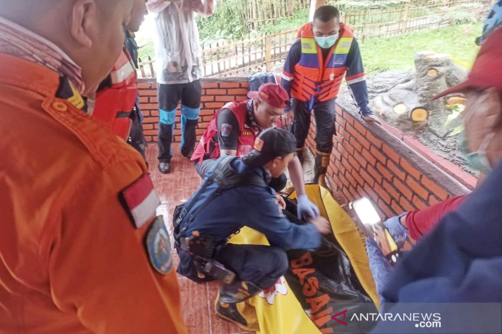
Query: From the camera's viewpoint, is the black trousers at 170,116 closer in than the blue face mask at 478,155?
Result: No.
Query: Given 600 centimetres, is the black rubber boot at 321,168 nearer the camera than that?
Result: Yes.
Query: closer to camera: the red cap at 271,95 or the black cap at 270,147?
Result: The black cap.
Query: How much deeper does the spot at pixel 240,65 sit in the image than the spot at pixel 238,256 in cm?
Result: ~240 centimetres.
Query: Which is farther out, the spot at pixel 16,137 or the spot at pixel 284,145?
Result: The spot at pixel 284,145.
